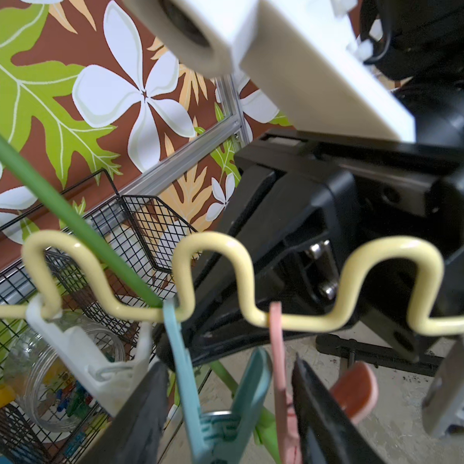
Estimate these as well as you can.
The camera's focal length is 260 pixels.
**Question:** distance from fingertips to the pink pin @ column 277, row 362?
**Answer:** ~0.8 inches.

